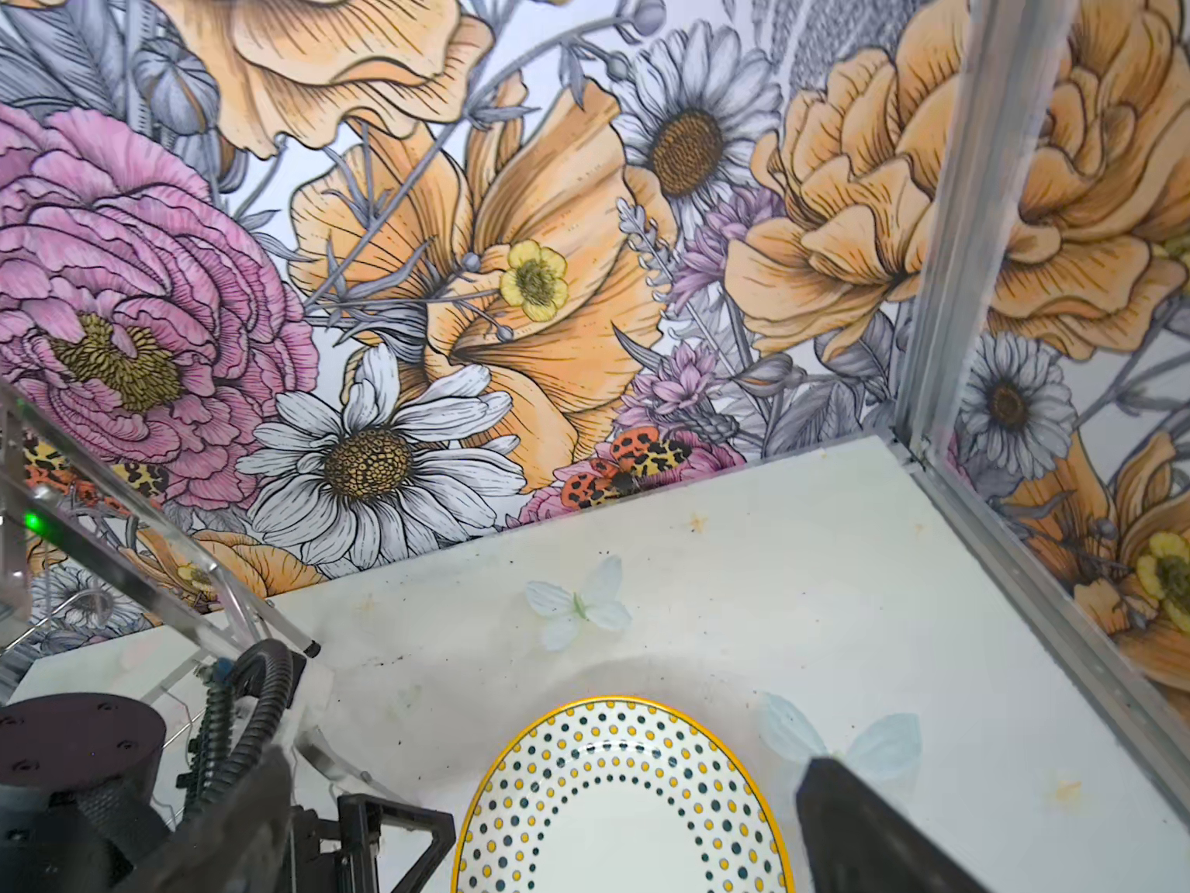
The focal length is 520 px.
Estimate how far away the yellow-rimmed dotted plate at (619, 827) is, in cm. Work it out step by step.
Real size ≈ 20.5 cm
Edge pixels: (468, 813), (770, 813)
Size in pixels = 770 - 468 = 302 px
Depth = focal length × real size / size in pixels = 520 × 20.5 / 302 = 35.3 cm
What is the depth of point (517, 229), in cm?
42.1
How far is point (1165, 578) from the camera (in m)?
0.34
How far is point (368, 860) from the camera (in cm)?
25.6
